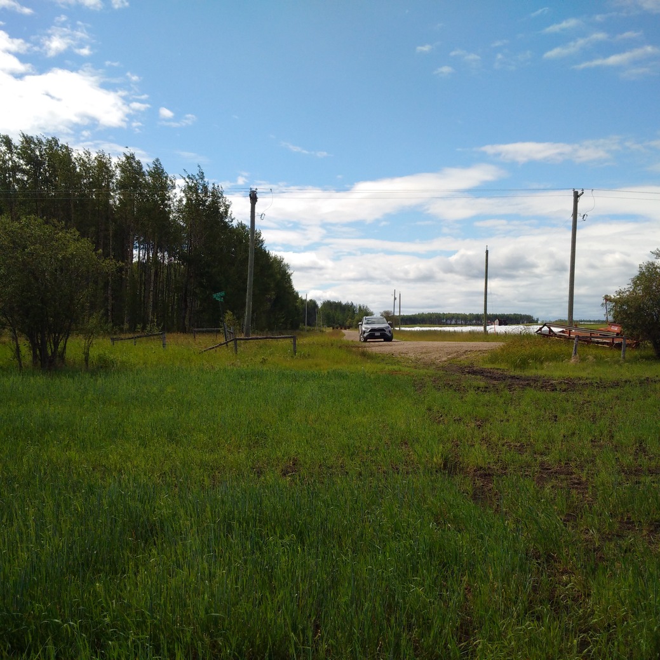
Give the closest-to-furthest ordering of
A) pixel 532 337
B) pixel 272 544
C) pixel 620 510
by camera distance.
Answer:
pixel 272 544
pixel 620 510
pixel 532 337

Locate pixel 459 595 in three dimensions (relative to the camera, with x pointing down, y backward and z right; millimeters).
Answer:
(1578, -3135, 770)

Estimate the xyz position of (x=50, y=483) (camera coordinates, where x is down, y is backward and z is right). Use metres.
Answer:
(1.48, -5.09, -2.70)

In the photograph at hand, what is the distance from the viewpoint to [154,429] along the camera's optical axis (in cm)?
777

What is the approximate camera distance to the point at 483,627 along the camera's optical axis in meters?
2.89

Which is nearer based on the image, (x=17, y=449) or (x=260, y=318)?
(x=17, y=449)

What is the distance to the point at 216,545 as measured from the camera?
3713 mm

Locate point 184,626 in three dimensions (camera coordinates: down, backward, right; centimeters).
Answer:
(156, -278, -77)

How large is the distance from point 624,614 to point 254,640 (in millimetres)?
2065

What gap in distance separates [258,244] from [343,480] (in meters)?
55.4

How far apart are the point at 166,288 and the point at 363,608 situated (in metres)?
56.1

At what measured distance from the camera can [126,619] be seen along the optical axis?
9.32ft

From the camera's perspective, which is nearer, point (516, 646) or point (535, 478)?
point (516, 646)

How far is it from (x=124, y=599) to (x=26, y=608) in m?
0.53

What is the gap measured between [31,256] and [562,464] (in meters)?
14.3

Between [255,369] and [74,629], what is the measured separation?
13.4m

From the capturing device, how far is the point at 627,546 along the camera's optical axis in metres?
3.89

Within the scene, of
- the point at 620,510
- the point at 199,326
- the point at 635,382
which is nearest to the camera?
the point at 620,510

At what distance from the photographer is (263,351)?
2138 centimetres

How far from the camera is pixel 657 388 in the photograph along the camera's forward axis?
12828 mm

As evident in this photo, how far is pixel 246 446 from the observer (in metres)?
7.18

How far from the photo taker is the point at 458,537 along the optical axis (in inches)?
152

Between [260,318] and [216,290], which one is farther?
[260,318]
